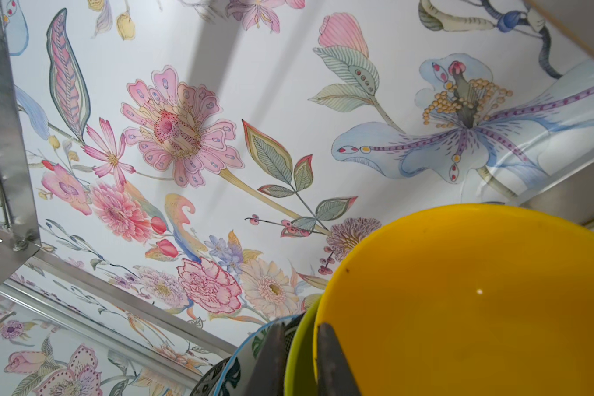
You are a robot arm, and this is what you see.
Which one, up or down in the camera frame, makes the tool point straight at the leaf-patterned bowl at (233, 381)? Down.
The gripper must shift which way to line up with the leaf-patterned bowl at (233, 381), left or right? Left.
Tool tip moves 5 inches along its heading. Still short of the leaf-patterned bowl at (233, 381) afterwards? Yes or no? no
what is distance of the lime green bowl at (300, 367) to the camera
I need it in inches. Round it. 3 inches.
